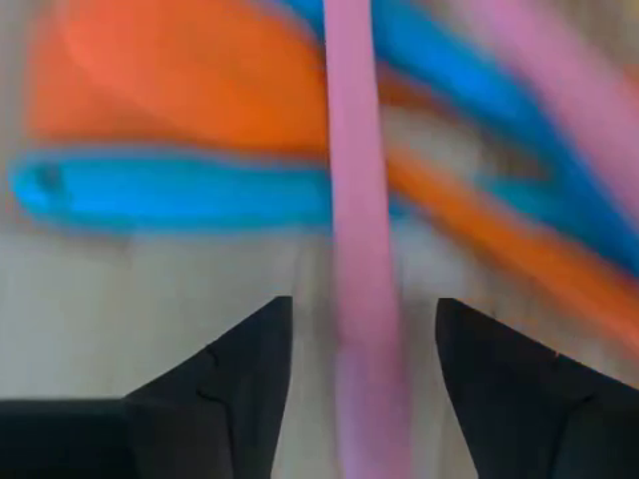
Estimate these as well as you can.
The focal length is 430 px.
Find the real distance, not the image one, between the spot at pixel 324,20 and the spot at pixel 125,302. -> 8.8 centimetres
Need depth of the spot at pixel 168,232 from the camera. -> 11.4 centimetres
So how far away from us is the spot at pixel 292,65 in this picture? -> 10.7 centimetres
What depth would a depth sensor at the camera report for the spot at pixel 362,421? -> 10.8 centimetres
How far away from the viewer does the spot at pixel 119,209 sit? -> 10.7 centimetres
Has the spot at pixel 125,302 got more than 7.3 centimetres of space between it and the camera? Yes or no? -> Yes
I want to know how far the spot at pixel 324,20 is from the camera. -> 10.8 centimetres
